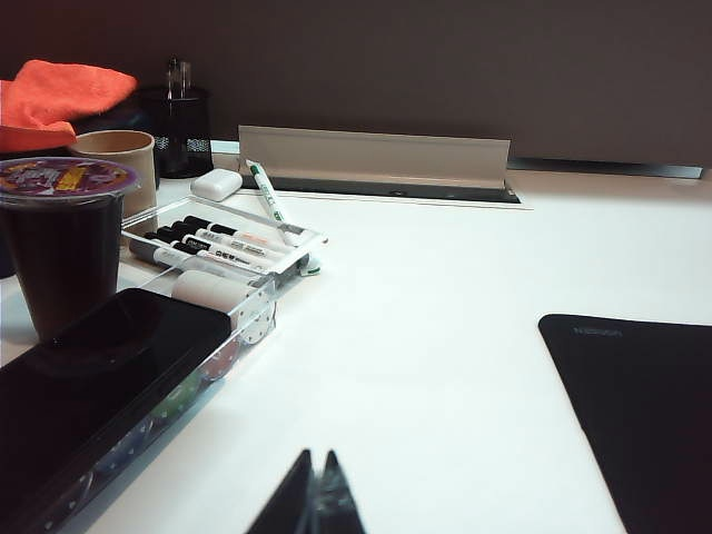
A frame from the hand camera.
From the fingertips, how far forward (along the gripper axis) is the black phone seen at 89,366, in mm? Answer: 137 millimeters
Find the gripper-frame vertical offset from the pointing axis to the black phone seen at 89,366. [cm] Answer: down: 9.1 centimeters
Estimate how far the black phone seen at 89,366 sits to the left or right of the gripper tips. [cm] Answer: left: 13.3 centimeters
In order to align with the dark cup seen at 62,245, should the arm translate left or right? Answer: left
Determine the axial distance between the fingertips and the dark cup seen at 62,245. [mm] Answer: 212 millimeters
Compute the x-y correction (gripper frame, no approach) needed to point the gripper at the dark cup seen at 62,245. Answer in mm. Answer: left: 178 millimeters, then down: 59 millimeters
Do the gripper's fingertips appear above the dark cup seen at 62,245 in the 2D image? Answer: no
